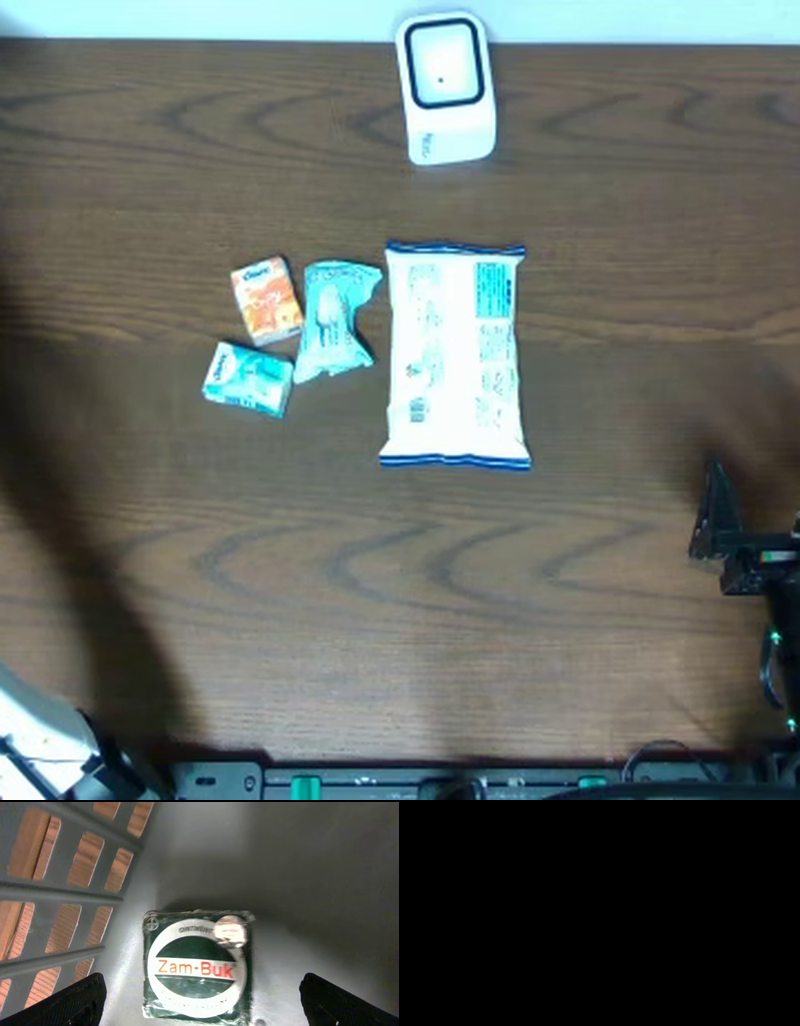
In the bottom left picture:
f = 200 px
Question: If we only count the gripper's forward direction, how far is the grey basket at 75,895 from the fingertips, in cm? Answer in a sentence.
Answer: Along the tool axis, the grey basket at 75,895 sits beyond the tool tip by 2.1cm.

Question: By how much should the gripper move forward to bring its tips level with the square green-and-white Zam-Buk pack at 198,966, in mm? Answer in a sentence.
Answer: In the pointing direction, the distance still to close between the jaws and the square green-and-white Zam-Buk pack at 198,966 is 12mm.

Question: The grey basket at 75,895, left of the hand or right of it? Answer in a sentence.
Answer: In the photo, the grey basket at 75,895 is found to the left of the gripper.

